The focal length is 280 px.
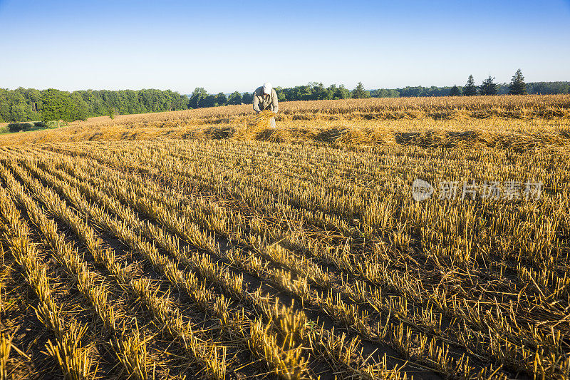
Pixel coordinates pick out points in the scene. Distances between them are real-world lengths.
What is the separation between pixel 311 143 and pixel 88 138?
50.1ft

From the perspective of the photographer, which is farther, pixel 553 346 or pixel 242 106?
pixel 242 106

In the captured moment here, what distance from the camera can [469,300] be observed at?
8.53 ft

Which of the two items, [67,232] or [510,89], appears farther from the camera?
[510,89]

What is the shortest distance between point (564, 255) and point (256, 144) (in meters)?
9.98

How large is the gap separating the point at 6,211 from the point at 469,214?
24.8ft

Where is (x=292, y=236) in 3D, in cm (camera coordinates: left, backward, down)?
(-10, -387, 65)

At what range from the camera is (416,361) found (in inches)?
80.9

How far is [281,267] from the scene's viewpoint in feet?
10.7

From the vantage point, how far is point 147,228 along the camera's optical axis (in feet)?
13.9

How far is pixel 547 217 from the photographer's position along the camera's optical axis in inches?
151

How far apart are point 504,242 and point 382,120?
17.2m

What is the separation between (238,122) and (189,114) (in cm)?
2361

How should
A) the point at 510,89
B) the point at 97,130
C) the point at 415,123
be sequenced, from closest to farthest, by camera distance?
the point at 415,123, the point at 97,130, the point at 510,89

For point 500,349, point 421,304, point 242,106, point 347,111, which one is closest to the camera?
point 500,349

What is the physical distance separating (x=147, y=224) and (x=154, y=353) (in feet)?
9.05

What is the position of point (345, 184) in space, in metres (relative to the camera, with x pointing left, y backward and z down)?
(-1.31, -6.00, -0.12)

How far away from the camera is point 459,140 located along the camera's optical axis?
9.30 metres

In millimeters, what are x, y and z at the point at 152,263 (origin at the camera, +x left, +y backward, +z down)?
(1629, -3387, 900)

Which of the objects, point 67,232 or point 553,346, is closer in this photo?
point 553,346

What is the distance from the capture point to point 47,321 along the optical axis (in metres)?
2.39

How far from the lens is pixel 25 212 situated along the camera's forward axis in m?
5.10

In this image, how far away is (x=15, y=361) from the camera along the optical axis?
207 centimetres
